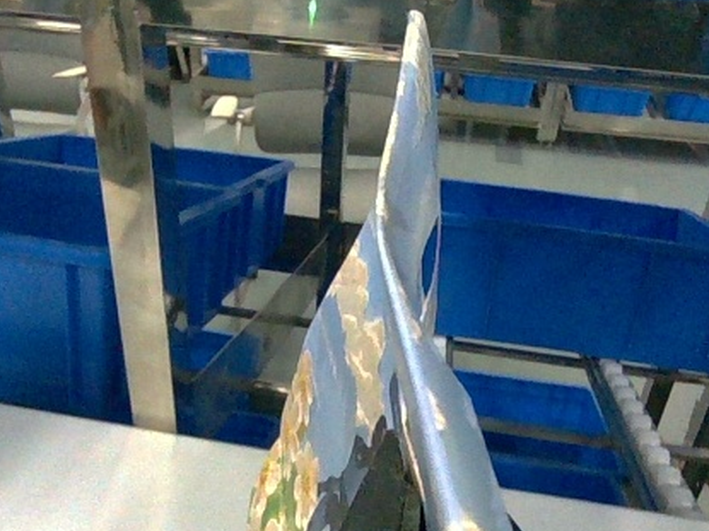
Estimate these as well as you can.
**Question:** What distance is the point at (368, 383) from the camera at in centimetres? Leave out the unit.
**Answer:** 12.0

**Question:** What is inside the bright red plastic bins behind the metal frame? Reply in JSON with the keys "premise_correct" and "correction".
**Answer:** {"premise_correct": false, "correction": "The plastic bins behind the metal frame are blue, not red."}

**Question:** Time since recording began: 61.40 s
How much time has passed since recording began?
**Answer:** 61.40 s have passed since recording began.

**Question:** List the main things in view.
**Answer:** Floral fabric, plastic bins, metal frame, white surface, rollers

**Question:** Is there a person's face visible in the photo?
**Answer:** No, no face is visible.

**Question:** How far away from the viewer does the spot at pixel (479, 511) sit in centimetres? Leave out the unit.
**Answer:** 7.6

**Question:** What depth would a depth sensor at the camera report for the spot at pixel (197, 461) in centimetres? Leave out the unit.
**Answer:** 51.4

**Question:** Is it the spot at pixel (118, 161) or the spot at pixel (70, 412) that's farther from the camera?
**Answer:** spot at pixel (70, 412)

